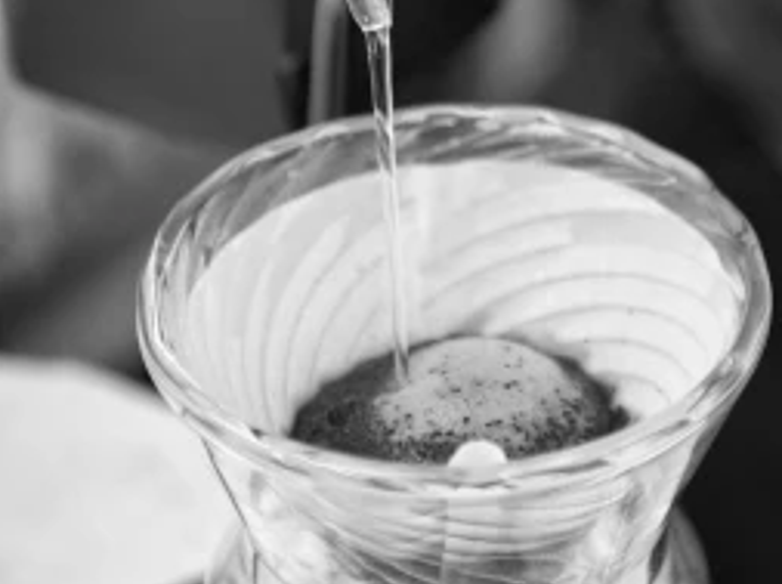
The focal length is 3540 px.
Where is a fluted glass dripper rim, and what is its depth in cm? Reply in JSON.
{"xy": [449, 146], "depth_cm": 71.7}
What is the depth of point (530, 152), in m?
0.71
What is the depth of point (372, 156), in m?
0.71
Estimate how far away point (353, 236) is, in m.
0.70
